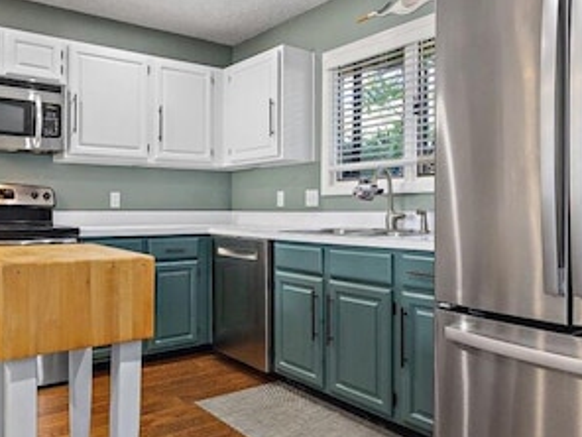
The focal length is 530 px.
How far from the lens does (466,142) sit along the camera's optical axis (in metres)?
1.84

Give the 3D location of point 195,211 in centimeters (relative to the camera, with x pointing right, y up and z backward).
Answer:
(-85, 6, -448)

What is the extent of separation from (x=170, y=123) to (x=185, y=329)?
5.11ft

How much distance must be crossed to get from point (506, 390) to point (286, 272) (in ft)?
5.14

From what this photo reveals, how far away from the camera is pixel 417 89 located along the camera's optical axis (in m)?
3.30

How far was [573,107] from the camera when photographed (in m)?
1.58

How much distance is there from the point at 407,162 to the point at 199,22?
6.67ft

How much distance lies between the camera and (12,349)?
1.32 m

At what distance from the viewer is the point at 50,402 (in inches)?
106

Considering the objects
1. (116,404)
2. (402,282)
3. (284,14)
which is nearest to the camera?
(116,404)

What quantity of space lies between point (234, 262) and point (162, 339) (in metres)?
0.71

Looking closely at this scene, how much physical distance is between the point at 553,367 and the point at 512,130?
69 centimetres

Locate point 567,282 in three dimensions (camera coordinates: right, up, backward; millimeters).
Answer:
(747, -180, -1601)

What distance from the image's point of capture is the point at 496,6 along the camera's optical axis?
69.7 inches

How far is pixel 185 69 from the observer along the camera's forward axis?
4026mm

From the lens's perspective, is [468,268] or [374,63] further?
[374,63]

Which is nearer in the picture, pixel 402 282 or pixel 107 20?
pixel 402 282

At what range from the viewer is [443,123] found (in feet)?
6.27

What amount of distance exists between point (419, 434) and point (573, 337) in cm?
109

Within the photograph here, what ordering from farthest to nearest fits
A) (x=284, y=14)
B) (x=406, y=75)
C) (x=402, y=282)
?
(x=284, y=14)
(x=406, y=75)
(x=402, y=282)

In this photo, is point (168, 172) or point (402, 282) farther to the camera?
point (168, 172)

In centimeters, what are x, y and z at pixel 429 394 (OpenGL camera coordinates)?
(57, -76, -236)

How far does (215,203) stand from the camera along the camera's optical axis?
4.62m
